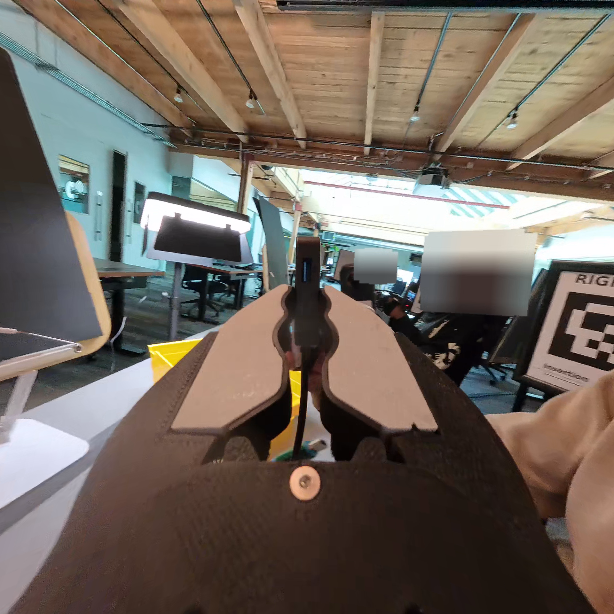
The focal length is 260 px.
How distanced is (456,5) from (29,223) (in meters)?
2.88

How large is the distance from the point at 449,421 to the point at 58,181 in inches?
225.82

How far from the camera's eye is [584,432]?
321mm

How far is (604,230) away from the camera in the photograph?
4.72 meters

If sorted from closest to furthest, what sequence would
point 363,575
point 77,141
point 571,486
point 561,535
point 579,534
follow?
point 363,575, point 579,534, point 571,486, point 561,535, point 77,141

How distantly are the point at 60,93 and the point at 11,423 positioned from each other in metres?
5.49

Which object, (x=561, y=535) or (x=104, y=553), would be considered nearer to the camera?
(x=104, y=553)

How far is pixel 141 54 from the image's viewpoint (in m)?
3.64

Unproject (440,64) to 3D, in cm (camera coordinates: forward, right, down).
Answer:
(287.4, 149.3, -271.0)

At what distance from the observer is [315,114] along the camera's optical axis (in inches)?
169.34

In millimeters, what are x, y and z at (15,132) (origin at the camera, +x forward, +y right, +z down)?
(365, -413, -247)

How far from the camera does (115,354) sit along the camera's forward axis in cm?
218.2

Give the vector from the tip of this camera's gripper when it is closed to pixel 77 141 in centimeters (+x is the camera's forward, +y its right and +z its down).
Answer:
(384.9, -355.6, -255.6)

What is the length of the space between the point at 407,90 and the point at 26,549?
15.260ft

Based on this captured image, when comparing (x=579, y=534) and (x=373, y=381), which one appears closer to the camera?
(x=373, y=381)

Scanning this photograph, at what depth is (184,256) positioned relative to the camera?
0.77m

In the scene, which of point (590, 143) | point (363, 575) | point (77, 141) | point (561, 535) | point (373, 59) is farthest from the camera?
point (77, 141)

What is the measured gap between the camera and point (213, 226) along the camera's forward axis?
558mm

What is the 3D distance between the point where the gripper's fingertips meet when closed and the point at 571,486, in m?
0.40

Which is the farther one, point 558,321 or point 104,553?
point 558,321

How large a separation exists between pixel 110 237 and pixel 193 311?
2.61 meters

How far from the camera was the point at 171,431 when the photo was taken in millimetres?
62

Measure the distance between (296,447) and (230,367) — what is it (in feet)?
0.42

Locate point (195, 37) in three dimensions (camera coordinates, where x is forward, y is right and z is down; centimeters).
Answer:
(314.7, -135.7, -329.5)

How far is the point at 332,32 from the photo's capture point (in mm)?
2729

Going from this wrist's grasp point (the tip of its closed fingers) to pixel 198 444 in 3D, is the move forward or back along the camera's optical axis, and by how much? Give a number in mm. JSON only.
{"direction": "back", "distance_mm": 84}

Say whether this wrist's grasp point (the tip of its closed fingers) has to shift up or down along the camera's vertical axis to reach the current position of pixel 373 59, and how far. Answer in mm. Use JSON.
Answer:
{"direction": "up", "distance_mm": 2550}
